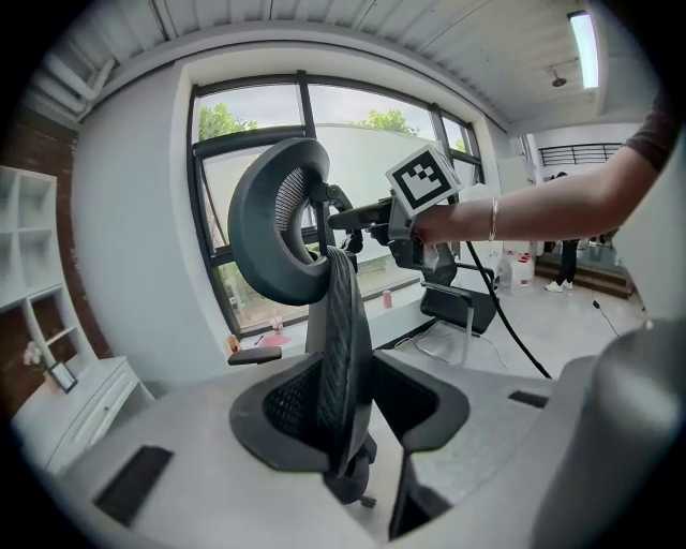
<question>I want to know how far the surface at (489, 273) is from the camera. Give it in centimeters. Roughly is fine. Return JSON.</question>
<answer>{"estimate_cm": 104}</answer>
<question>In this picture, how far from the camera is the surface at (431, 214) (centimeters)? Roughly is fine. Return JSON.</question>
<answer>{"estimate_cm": 18}</answer>
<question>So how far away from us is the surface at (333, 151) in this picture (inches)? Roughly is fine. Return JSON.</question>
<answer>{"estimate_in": 47}</answer>
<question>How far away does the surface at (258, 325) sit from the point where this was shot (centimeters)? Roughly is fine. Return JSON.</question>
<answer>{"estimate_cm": 127}</answer>
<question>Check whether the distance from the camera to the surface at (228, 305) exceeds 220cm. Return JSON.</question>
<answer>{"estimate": false}</answer>
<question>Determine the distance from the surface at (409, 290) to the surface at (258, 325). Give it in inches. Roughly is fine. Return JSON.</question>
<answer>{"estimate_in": 58}</answer>
